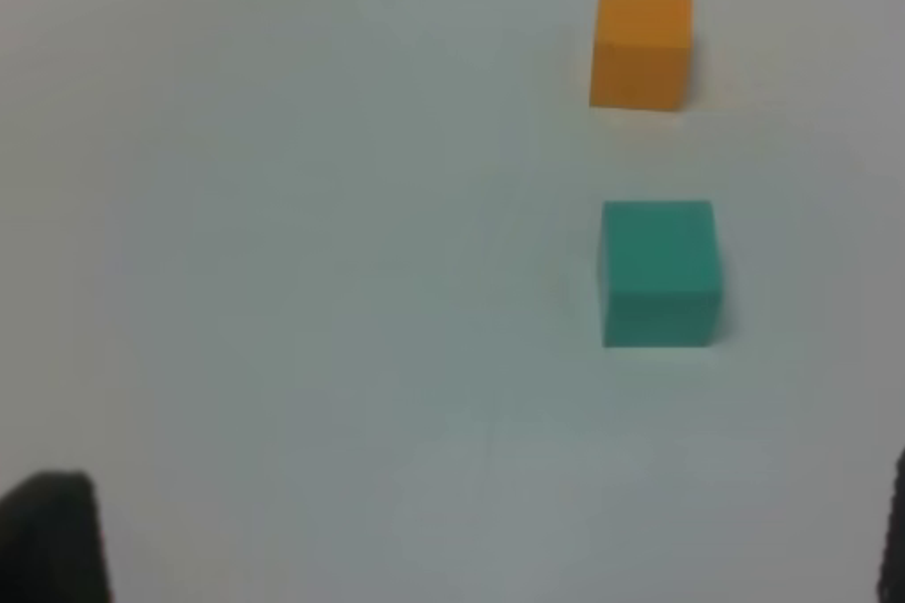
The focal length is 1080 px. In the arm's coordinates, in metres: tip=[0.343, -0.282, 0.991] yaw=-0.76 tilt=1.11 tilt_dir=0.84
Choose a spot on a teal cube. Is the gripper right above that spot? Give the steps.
Teal cube: pixel (659, 272)
Where the gripper would land: below the image
Gap right in the image ≈ 0.071 m
Gap up in the image ≈ 0.185 m
Image right, in the arm's axes = (cos(yaw), sin(yaw)) = (cos(-0.76), sin(-0.76)) = (0.725, -0.689)
Image up, in the arm's axes = (-sin(yaw), cos(yaw)) = (0.689, 0.725)
Move = gap right * image right + gap up * image up = 0.071 * (0.725, -0.689) + 0.185 * (0.689, 0.725) = (0.179, 0.085) m
Target = tip + move = (0.343, -0.282) + (0.179, 0.085) = (0.522, -0.197) m
Distance to move = sqrt(0.179^2 + 0.085^2) = 0.198 m
Lined up (within 0.02 m)? 0.198 >= 0.02, so no
